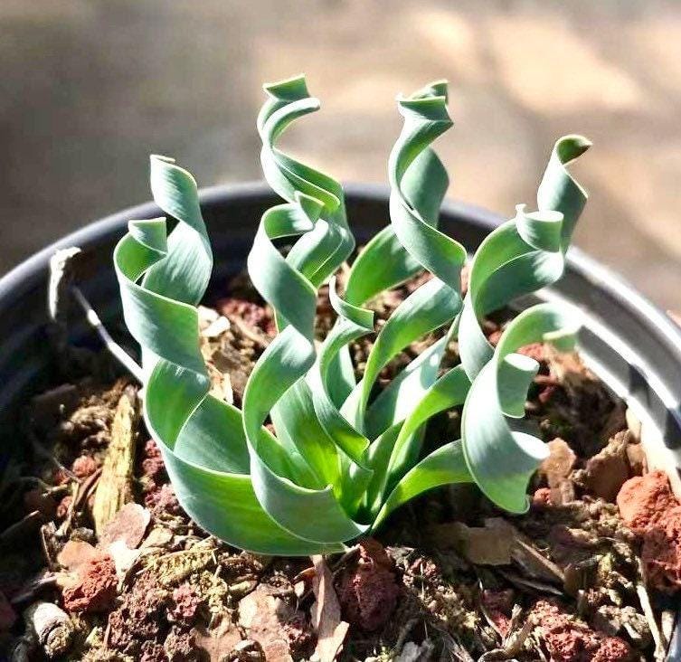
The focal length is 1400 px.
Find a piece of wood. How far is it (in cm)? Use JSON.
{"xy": [118, 462], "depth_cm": 32.4}
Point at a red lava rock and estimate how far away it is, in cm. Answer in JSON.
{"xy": [369, 588], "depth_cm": 29.6}
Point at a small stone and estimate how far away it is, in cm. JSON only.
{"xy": [609, 468], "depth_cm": 32.3}
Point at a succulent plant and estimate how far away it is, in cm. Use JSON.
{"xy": [313, 381], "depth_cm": 29.4}
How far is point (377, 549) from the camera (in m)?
0.302
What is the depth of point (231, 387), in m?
0.337
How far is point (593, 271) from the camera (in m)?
0.342
